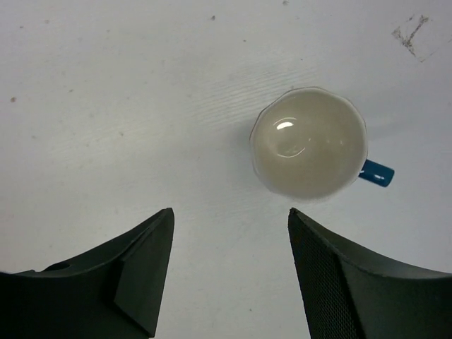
Input: What is the Euclidean distance from the gripper fingertips to the cup? No need to be exact.
Output: It measures 0.18 metres.
